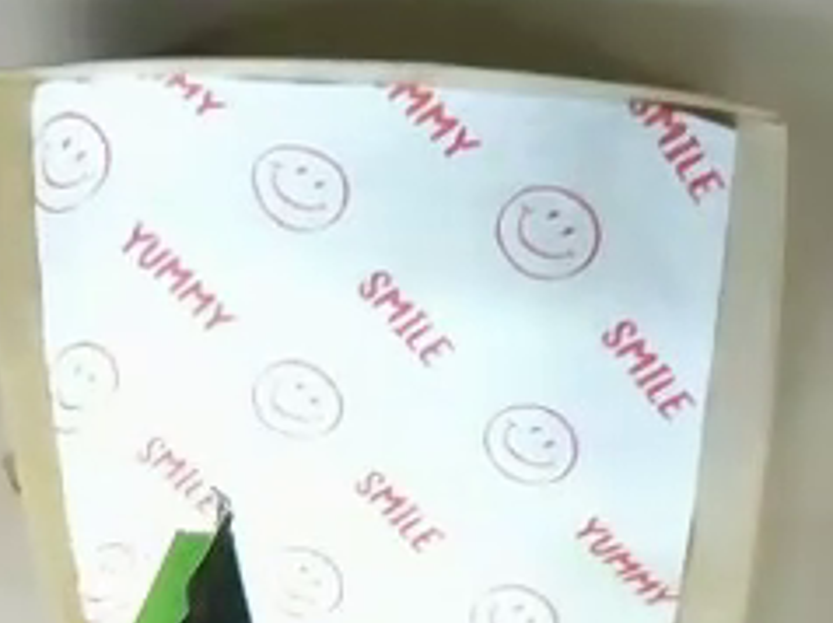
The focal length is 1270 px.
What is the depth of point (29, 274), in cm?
21.1
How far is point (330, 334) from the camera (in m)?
0.232
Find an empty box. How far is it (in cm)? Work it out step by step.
Position in the image: (729, 390)
Edge pixels: (2, 392), (766, 456)
Size in pixels = √((766 − 2)² + (456 − 392)²) = 767 px
Physical size ≈ 14.0 cm
Distance = focal length × physical size ÷ size in pixels = 1270 × 14.0 ÷ 767 = 23.2 cm
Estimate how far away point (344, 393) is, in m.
0.237
